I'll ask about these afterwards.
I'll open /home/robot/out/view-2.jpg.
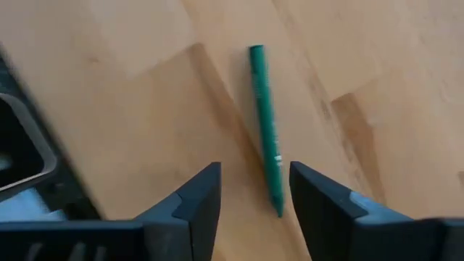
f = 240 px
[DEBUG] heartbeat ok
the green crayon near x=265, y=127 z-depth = 11.7 cm
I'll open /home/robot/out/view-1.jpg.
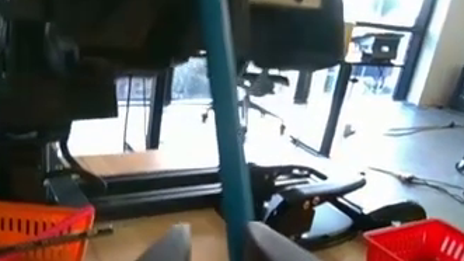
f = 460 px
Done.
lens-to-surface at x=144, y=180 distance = 53.2 cm
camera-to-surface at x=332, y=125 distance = 344.3 cm
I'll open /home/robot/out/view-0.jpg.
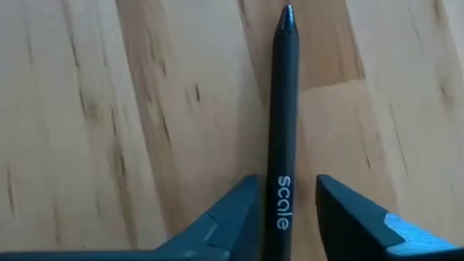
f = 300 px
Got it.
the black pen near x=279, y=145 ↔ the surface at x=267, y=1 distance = 5.6 cm
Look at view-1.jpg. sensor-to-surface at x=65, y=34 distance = 16.3 cm
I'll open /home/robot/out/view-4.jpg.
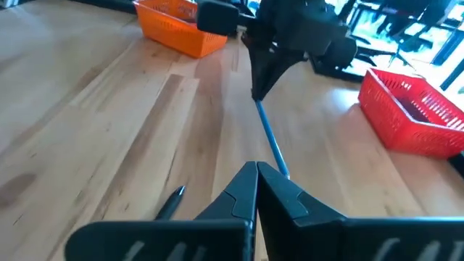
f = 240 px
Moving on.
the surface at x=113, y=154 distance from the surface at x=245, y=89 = 21.0 cm
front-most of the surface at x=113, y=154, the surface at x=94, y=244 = The surface at x=94, y=244
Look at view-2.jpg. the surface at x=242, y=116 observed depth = 12.1 cm
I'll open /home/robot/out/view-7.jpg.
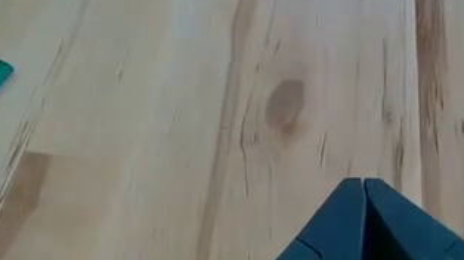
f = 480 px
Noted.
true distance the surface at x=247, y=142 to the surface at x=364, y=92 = 6.3 cm
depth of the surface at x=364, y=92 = 23.0 cm
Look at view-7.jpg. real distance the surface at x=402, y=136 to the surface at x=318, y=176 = 4.5 cm
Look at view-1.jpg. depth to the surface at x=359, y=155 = 354.6 cm
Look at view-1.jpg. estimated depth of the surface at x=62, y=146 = 42.2 cm
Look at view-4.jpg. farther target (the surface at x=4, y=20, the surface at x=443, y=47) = The surface at x=443, y=47
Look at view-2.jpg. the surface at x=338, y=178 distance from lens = 12.3 cm
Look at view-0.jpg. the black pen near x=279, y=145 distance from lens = 10.3 cm
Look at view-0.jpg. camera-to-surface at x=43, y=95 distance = 10.9 cm
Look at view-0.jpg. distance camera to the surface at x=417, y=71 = 11.6 cm
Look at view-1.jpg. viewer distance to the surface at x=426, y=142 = 415.7 cm
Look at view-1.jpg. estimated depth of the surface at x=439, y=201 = 296.5 cm
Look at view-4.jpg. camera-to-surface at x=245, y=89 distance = 36.3 cm
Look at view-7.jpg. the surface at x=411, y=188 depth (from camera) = 20.4 cm
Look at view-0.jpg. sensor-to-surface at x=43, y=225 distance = 10.4 cm
